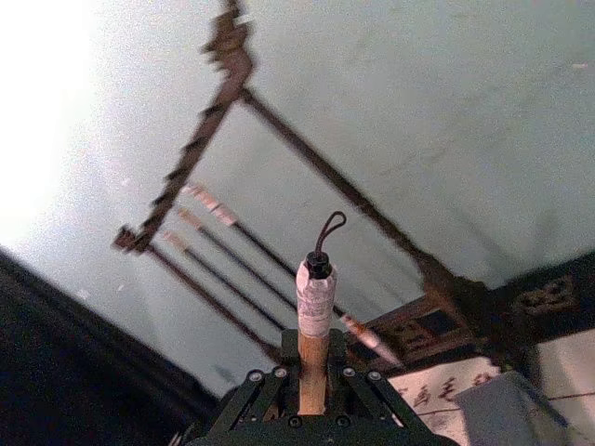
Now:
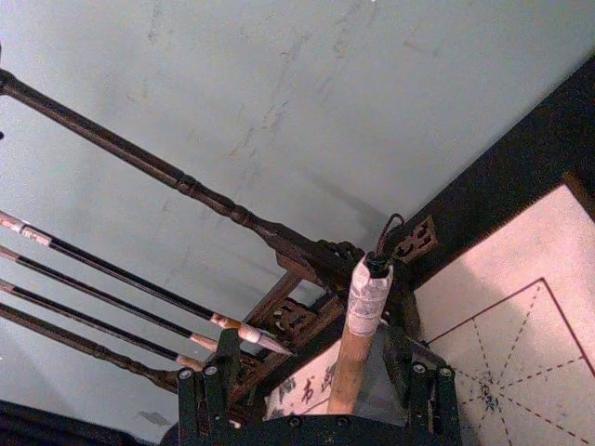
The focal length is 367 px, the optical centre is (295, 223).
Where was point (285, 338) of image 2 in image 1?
[398, 350]
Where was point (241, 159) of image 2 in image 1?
[391, 179]
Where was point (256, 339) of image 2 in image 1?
[375, 345]
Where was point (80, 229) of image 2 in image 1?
[224, 204]
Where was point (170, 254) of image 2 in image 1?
[294, 243]
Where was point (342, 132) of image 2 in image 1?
[500, 177]
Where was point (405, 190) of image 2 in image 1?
[545, 243]
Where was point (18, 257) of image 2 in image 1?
[198, 227]
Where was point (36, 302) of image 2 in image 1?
[199, 266]
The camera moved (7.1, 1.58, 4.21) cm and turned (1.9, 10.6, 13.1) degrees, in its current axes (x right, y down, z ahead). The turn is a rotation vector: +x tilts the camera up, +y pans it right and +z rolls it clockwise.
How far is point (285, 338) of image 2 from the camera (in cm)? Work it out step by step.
In image 1: (398, 350)
Lens distortion: small
Without the rotation = (398, 350) rotated by (-1.9, -10.6, -13.1) degrees = (355, 340)
Shift in x = 355 - 285 = 70 px
Pixels from centre = 355 - 295 = 60 px
Depth = (focal length * move right - pixels from centre * move ahead) / shift = (367 * 7.1 - 60 * 4.21) / 70 = (2605.7 - 252.6) / 70 = 2353.1 / 70 = 33.6 cm
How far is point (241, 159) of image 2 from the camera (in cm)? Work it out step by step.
In image 1: (391, 179)
Lens distortion: small
Without the rotation = (391, 179) rotated by (-1.9, -10.6, -13.1) degrees = (311, 180)
Shift in x = 311 - 241 = 70 px
Pixels from centre = 311 - 295 = 16 px
Depth = (focal length * move right - pixels from centre * move ahead) / shift = (367 * 7.1 - 16 * 4.21) / 70 = (2605.7 - 67.36) / 70 = 2538.34 / 70 = 36.3 cm
